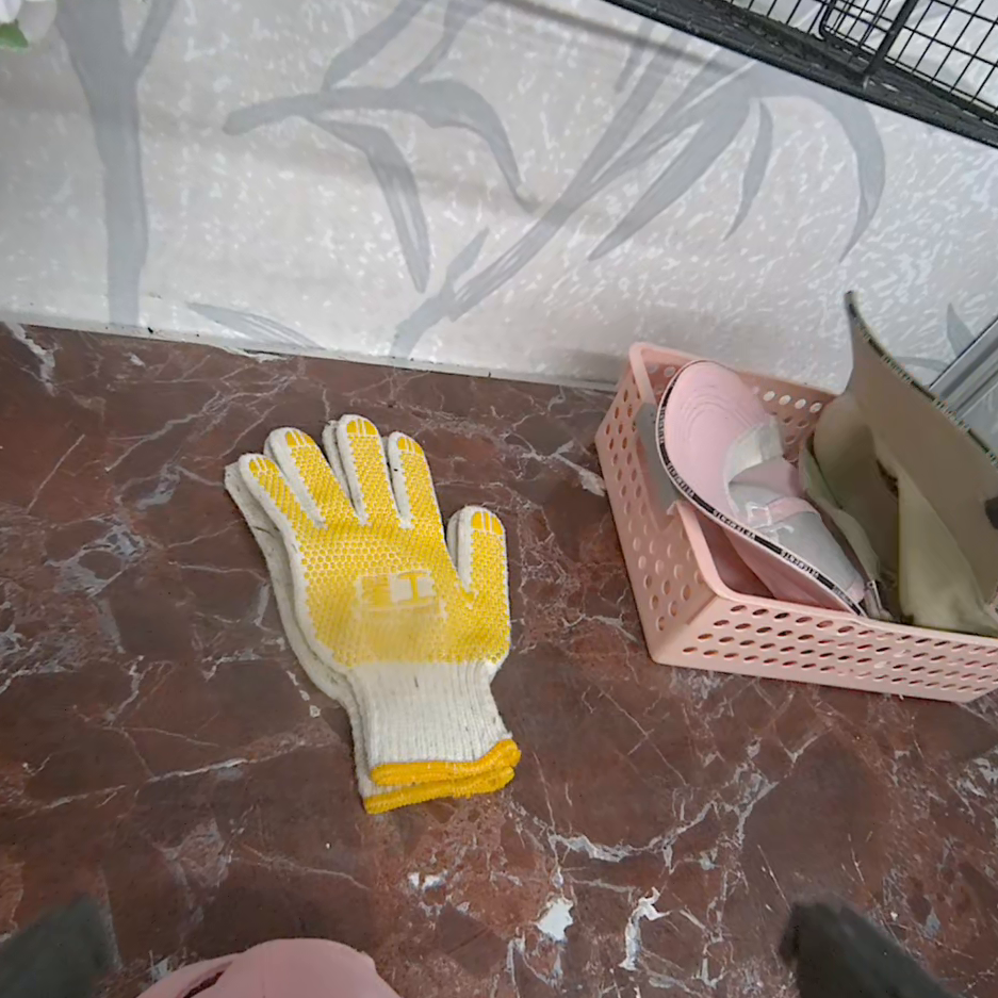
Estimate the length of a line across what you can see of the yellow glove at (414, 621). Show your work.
True size ≈ 23.1 cm
Edges: (341, 420), (475, 789)
Apparent size = √((475 − 341)² + (789 − 420)²) = 393 px
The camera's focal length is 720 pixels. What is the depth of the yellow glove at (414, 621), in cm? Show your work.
Depth = focal length × true size ÷ apparent size = 720 × 23.1 ÷ 393 = 42.3 cm
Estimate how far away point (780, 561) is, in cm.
39.0
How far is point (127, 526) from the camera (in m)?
0.391
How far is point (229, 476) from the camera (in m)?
0.423
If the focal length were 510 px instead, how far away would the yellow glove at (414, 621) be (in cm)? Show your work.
Depth = focal length × true size ÷ apparent size = 510 × 23.1 ÷ 393 = 30.0 cm
